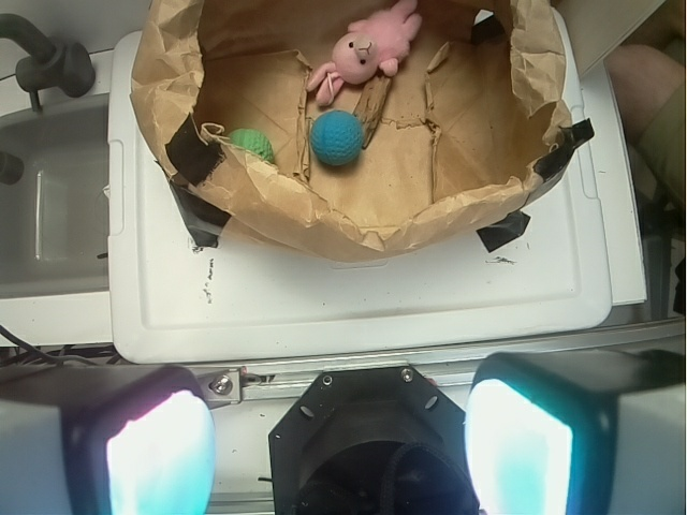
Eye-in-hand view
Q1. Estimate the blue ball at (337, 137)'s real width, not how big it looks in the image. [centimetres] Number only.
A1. 3.9

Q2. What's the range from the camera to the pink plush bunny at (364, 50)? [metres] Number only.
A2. 0.252

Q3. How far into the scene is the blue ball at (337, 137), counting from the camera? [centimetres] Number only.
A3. 25.0

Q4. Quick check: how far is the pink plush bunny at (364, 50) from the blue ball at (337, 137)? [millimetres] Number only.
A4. 69

